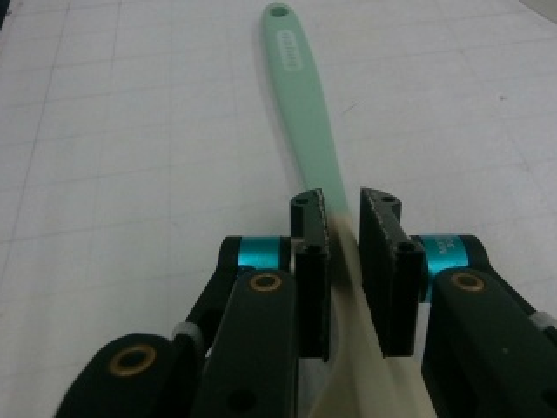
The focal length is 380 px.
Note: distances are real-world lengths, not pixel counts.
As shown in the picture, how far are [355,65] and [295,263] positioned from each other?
10.7 cm

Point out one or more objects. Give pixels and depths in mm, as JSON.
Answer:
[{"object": "utensil", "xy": [300, 96], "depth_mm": 139}]

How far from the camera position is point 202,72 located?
153mm

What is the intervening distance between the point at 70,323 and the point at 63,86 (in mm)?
97

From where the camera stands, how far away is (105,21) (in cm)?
17.3

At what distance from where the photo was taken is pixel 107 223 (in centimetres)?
12.2

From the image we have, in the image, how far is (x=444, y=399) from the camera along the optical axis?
63mm

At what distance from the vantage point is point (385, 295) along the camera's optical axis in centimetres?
7.5

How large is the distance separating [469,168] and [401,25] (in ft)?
0.253

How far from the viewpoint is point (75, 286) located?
0.113 metres

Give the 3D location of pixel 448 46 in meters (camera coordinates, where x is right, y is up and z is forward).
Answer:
(0.071, 0.068, 0.154)

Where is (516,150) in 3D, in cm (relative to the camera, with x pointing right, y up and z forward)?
(8.3, 2.0, 12.6)

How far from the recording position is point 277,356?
51mm

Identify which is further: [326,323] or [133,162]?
[133,162]

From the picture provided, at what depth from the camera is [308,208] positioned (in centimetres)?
9.0

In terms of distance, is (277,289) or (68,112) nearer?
(277,289)

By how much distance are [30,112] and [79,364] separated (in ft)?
0.327

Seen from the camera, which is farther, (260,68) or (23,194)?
(260,68)
